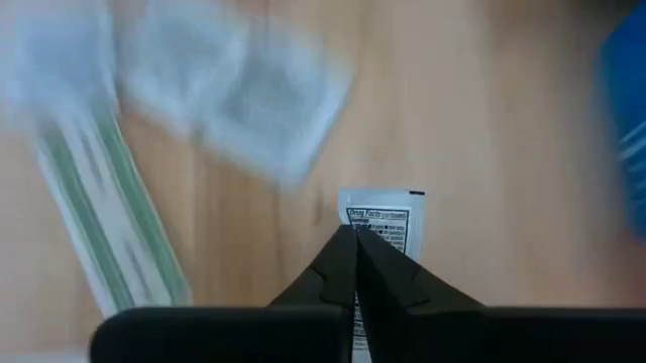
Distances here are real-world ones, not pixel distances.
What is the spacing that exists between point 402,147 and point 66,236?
144 mm

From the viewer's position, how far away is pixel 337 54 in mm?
153

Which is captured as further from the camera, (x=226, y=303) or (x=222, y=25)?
(x=222, y=25)

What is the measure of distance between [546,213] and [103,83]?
201mm

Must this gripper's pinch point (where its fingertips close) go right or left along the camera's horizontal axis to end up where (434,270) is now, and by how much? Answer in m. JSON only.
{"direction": "right", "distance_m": 0.036}

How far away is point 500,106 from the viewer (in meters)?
0.15

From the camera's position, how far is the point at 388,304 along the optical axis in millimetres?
68

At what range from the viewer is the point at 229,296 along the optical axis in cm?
13.1

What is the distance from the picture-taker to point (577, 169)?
0.15 meters

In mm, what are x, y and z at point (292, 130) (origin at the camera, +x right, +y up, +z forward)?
(-14, 23, 144)

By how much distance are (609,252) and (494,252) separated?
0.174ft

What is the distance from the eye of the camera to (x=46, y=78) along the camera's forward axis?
13.9cm

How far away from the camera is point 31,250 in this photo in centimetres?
12.9

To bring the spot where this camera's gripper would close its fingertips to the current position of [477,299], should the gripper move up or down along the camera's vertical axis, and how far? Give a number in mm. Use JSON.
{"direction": "down", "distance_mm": 31}

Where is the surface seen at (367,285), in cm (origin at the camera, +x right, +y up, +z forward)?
(1.1, -2.7, 8.5)

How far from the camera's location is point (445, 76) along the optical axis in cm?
15.5

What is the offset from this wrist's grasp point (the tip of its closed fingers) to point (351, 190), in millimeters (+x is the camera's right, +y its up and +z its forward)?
(2, 15, 33)

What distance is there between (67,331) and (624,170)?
23.8cm

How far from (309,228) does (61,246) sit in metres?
0.10

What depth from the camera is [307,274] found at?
7.2 centimetres

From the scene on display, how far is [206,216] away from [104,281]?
4.6 centimetres

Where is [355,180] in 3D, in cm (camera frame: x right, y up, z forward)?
(1.4, 0.1, 14.3)

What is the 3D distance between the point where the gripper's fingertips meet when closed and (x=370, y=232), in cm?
0.9
